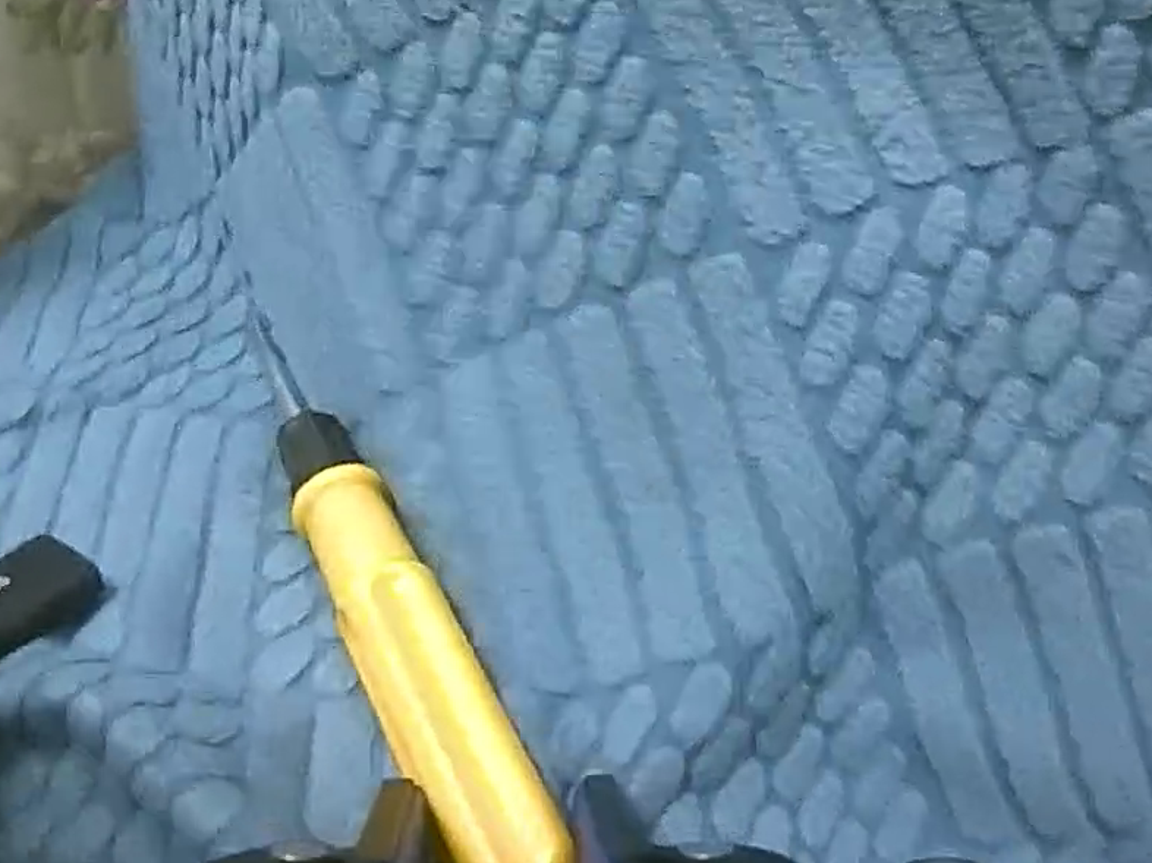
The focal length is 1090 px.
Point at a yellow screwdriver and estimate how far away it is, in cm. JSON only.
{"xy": [431, 680], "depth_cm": 14.8}
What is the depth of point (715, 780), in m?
0.166
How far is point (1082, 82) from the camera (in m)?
0.109
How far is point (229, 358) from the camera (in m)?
0.212
